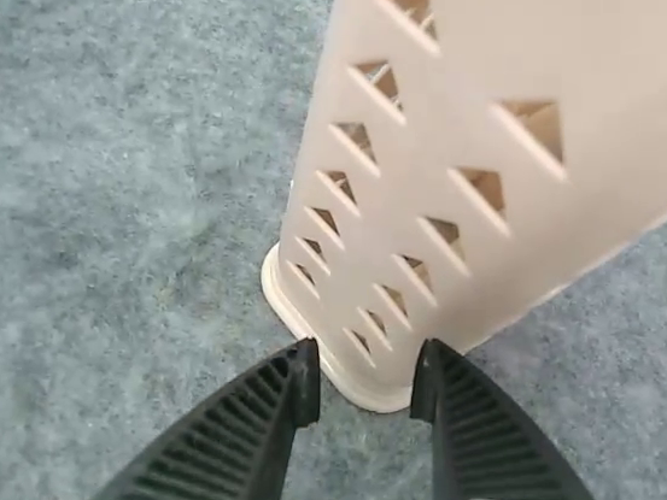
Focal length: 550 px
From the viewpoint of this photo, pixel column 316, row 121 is 116 mm away.
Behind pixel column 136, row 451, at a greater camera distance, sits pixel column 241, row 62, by 73 mm.
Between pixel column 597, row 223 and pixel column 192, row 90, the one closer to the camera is pixel column 597, row 223.
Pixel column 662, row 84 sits 61 mm from the camera.
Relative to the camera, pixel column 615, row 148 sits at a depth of 69 mm.
